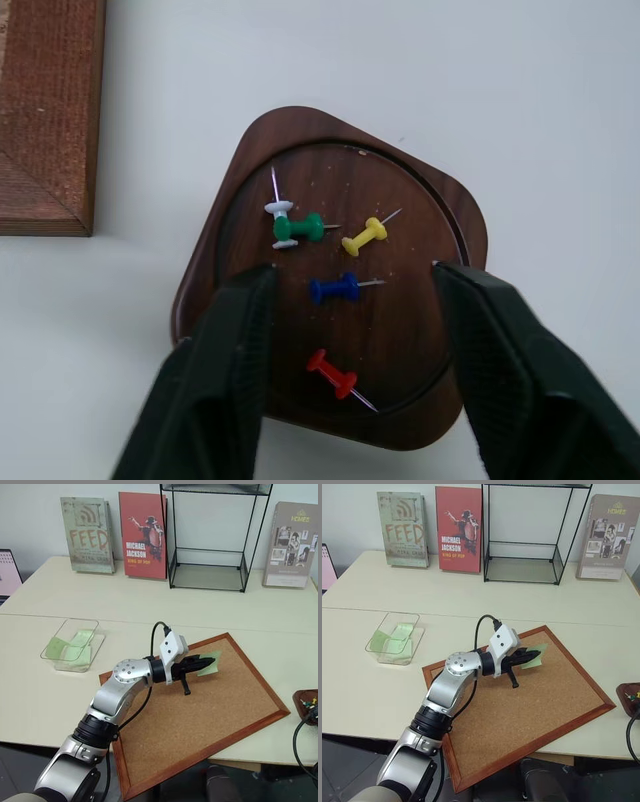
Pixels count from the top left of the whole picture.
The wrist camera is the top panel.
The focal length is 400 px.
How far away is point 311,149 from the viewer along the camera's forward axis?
125 millimetres

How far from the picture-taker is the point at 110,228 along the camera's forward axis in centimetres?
10.4

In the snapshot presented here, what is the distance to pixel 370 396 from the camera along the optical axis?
111 millimetres

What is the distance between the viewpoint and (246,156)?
0.114 meters

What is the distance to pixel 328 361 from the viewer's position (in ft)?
0.363

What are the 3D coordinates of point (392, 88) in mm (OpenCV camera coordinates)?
(30, -59, 152)

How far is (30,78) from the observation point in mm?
95

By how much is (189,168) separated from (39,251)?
44mm

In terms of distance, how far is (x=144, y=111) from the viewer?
4.52 inches

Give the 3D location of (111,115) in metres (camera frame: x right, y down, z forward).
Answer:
(-0.059, -0.036, 0.111)

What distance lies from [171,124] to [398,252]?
0.266 ft

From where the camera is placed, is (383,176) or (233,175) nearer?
(233,175)

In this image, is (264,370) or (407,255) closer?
(264,370)

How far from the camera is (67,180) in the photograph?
95mm

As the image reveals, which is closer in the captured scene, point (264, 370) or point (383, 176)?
point (264, 370)

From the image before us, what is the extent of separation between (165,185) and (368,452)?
0.097 metres

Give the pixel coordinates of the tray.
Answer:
(399, 171)
